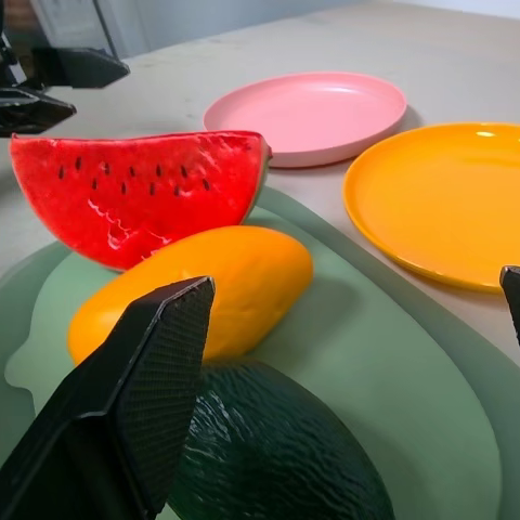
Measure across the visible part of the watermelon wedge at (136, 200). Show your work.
Actual span ≈ 13.0 cm
Opposite edges: (30, 203), (254, 198)
Span in the image = √((254 − 30)² + (203 − 198)²) = 224 px
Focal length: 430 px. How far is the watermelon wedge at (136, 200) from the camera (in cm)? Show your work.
Distance = focal length × actual span ÷ span in the image = 430 × 13.0 ÷ 224 = 25.0 cm
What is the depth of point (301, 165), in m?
0.341
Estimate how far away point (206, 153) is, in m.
0.234
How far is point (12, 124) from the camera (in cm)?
28.3
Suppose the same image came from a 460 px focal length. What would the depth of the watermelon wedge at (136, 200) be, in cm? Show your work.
Distance = focal length × actual span ÷ span in the image = 460 × 13.0 ÷ 224 = 26.7 cm
